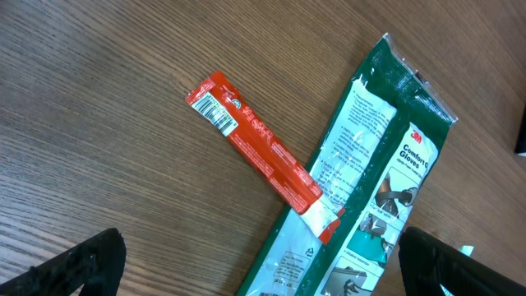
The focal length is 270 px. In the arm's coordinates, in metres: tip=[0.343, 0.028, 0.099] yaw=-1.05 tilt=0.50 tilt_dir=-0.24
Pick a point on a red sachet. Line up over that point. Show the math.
Red sachet: pixel (263, 152)
Spot straight below the gripper: (209, 179)
Gap right in the image ≈ 0.038 m
Gap up in the image ≈ 0.021 m
Image right, in the arm's axes = (cos(yaw), sin(yaw)) = (cos(-1.05), sin(-1.05)) = (0.498, -0.867)
Image up, in the arm's axes = (-sin(yaw), cos(yaw)) = (0.867, 0.498)
Move = gap right * image right + gap up * image up = 0.038 * (0.498, -0.867) + 0.021 * (0.867, 0.498) = (0.037, -0.022) m
Goal = tip + move = (0.343, 0.028) + (0.037, -0.022) = (0.380, 0.006) m
Length of the move = sqrt(0.037^2 + (-0.022)^2) = 0.043 m
Lined up to begin with (within 0.02 m)? 0.043 >= 0.02, so no
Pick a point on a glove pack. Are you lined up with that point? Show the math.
Glove pack: pixel (370, 206)
Spot straight below the gripper: (209, 179)
Gap right in the image ≈ 0.140 m
Gap up in the image ≈ -0.031 m
Image right, in the arm's axes = (cos(yaw), sin(yaw)) = (cos(-1.05), sin(-1.05)) = (0.498, -0.867)
Image up, in the arm's axes = (-sin(yaw), cos(yaw)) = (0.867, 0.498)
Move = gap right * image right + gap up * image up = 0.140 * (0.498, -0.867) + (-0.031) * (0.867, 0.498) = (0.043, -0.137) m
Goal = tip + move = (0.343, 0.028) + (0.043, -0.137) = (0.386, -0.109) m
Length of the move = sqrt(0.043^2 + (-0.137)^2) = 0.144 m
Lined up (within 0.02 m)? 0.144 >= 0.02, so no
